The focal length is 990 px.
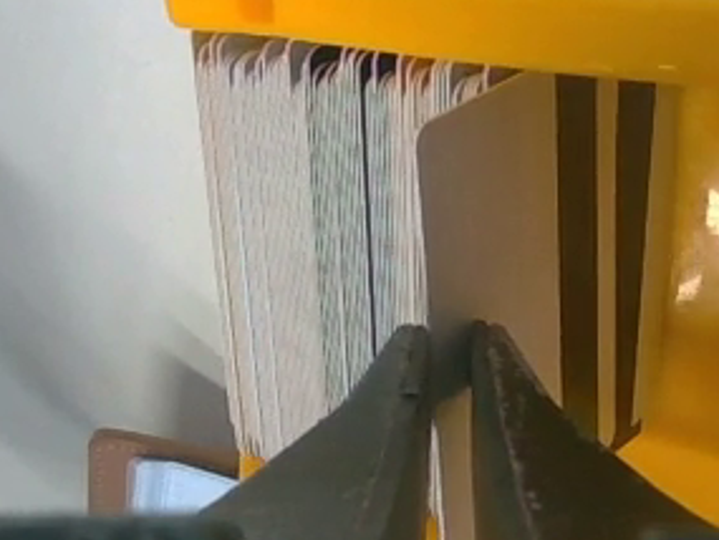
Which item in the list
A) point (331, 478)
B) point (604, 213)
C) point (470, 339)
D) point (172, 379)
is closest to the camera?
point (331, 478)

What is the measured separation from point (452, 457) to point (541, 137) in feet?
0.162

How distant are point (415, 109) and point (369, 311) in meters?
0.039

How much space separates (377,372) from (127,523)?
8.6cm

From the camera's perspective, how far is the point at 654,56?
109 millimetres

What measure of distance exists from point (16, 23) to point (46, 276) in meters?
0.082

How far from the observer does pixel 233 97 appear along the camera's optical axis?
176 millimetres

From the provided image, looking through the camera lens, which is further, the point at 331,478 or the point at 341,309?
the point at 341,309

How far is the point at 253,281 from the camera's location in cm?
19.0

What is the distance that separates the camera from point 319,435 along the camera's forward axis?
101 millimetres

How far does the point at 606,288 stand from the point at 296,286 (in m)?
0.056

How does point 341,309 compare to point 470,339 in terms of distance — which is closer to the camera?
point 470,339

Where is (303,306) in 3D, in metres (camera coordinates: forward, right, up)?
(0.185, -0.010, -0.006)

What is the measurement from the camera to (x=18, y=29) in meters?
0.290

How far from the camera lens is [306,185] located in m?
0.174

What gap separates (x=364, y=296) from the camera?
0.175 meters

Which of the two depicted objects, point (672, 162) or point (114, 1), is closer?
point (672, 162)

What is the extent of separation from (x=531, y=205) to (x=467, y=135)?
2.1cm

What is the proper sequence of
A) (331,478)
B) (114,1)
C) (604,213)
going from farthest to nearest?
(114,1)
(604,213)
(331,478)

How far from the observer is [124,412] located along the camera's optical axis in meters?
0.334

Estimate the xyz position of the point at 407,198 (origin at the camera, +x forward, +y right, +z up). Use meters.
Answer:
(0.162, 0.008, 0.012)

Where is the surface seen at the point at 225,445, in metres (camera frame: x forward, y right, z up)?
(0.314, -0.040, -0.053)

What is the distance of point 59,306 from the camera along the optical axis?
13.02 inches
